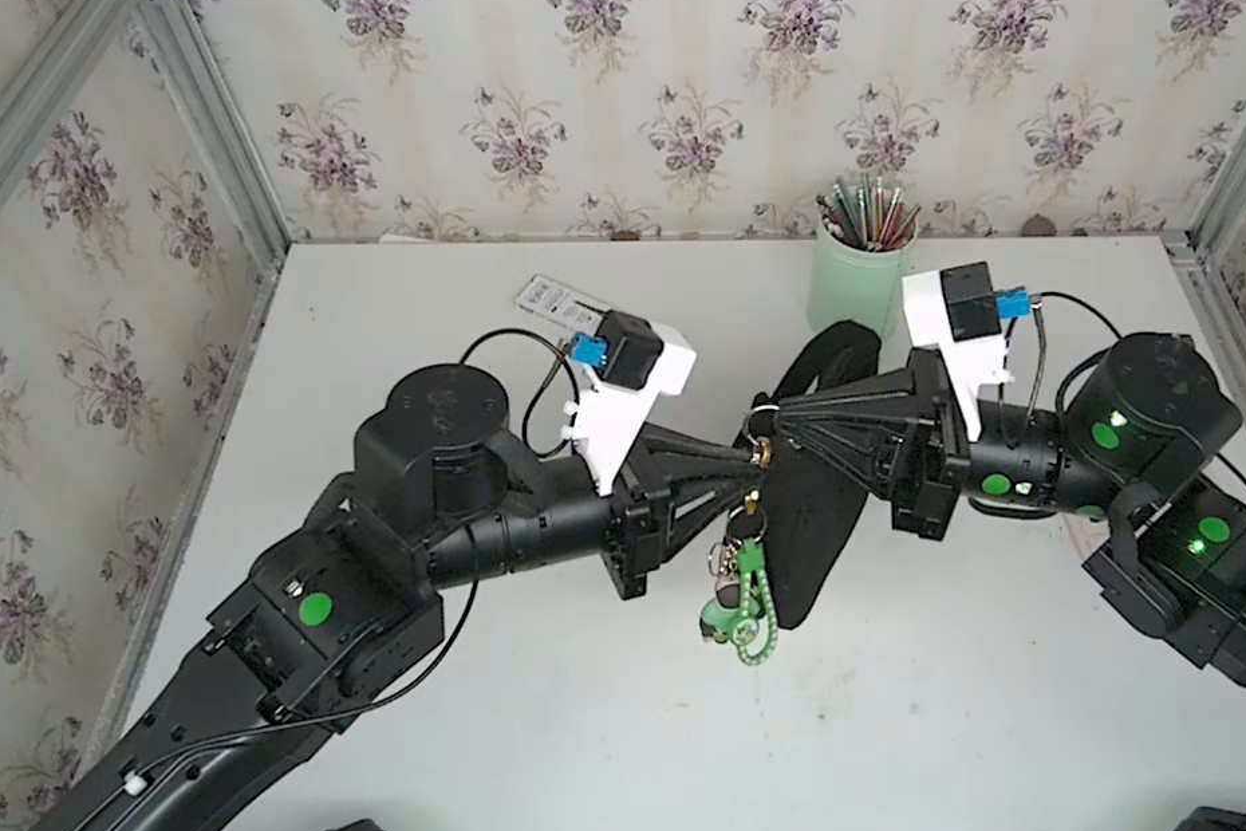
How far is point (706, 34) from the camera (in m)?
1.069
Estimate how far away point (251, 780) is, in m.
0.437
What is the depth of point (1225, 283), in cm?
125.3
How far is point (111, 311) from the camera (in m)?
0.952
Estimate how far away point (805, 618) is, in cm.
67.9
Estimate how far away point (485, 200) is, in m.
1.233
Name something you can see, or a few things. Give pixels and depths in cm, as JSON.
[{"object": "black knitted shoulder bag", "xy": [807, 515], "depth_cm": 55.7}, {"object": "green charm keychain", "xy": [749, 627], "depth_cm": 62.7}, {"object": "green pencil cup", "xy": [843, 278], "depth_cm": 105.5}, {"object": "coloured pencils bunch", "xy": [872, 216], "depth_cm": 107.3}]
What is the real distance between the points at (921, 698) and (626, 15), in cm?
74.5
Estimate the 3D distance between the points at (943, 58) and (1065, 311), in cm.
59.7
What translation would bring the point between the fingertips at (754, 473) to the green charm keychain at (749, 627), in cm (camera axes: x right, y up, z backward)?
-0.2, -10.4, -3.6
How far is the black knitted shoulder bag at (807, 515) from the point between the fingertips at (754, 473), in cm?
4.8
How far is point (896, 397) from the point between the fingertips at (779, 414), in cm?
6.9
